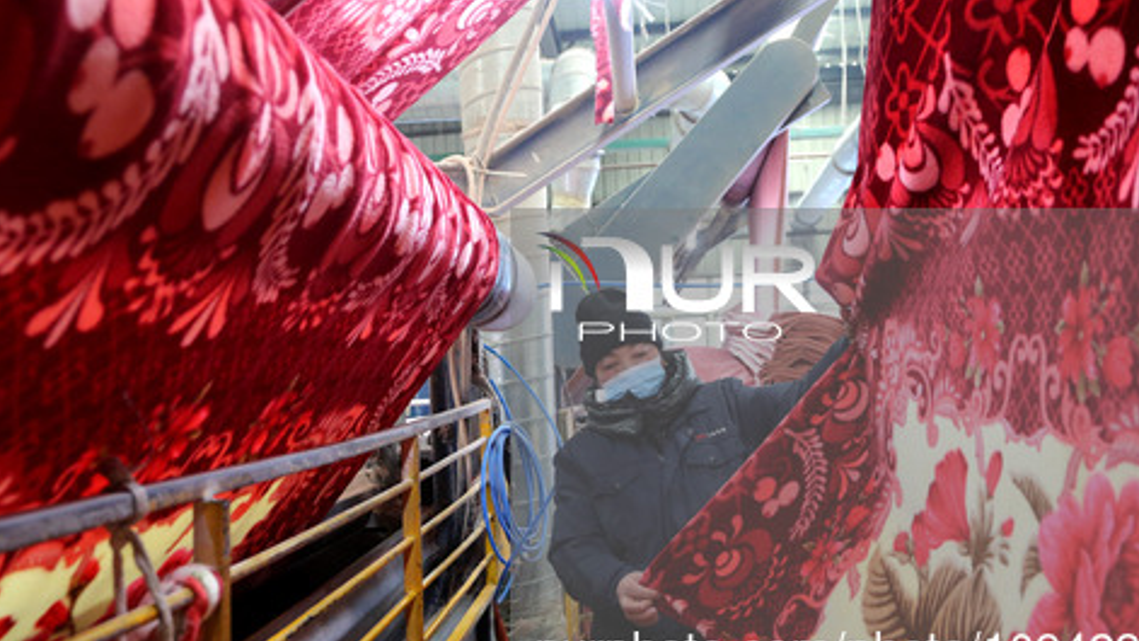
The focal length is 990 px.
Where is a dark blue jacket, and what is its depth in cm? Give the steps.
Pixel: (654, 489)
Endpoints: (562, 584), (840, 339)
Size in the image = sqrt((840 - 562)**2 + (584 - 339)**2) = 371 px
True size ~ 84.3 cm
Distance from the camera = focal length * true size / size in the image = 990 * 84.3 / 371 = 225.0 cm
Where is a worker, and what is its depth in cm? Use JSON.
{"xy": [637, 521], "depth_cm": 227.8}
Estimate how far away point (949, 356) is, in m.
1.358
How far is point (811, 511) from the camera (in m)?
1.658
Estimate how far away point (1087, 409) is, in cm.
113.0
